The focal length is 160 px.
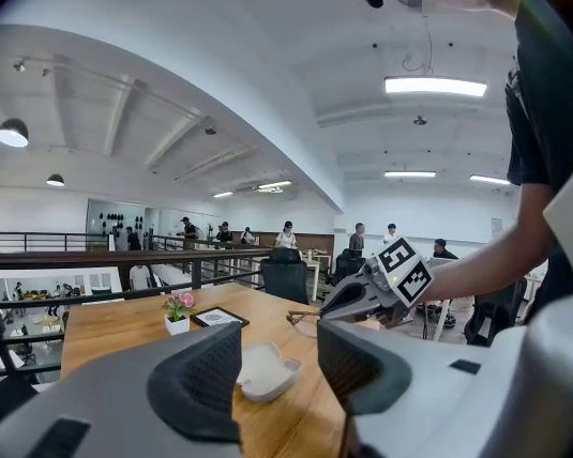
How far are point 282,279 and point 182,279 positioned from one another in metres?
2.957

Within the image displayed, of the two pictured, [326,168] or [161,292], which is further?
[326,168]

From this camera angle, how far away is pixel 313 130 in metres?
2.707

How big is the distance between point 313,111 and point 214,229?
4.593m

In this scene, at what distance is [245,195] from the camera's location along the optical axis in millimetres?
5750

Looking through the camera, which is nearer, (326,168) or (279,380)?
(279,380)

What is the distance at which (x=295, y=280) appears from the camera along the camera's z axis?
5.206ft

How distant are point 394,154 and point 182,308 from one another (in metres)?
4.824

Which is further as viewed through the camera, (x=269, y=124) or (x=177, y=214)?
(x=177, y=214)

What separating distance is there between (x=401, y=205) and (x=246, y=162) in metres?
4.662

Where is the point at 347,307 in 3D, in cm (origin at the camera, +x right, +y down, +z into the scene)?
(10.3, 12.9, 24.2)

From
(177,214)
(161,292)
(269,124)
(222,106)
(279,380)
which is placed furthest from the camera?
(177,214)

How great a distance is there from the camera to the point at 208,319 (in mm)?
546

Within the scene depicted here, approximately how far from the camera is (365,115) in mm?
2414

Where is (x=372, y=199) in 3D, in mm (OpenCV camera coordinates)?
(2591, -922, 4634)

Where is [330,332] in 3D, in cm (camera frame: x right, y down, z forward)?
(2.5, 5.6, 7.6)

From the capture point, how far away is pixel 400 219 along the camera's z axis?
4263 millimetres

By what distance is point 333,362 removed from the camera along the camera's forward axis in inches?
2.71

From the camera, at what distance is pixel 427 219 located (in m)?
3.908

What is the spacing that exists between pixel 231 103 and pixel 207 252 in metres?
1.230

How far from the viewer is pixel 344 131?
3066 mm

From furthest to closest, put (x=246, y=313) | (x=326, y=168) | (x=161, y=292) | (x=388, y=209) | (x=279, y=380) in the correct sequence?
1. (x=388, y=209)
2. (x=326, y=168)
3. (x=161, y=292)
4. (x=246, y=313)
5. (x=279, y=380)

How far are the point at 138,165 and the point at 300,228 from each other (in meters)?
5.908
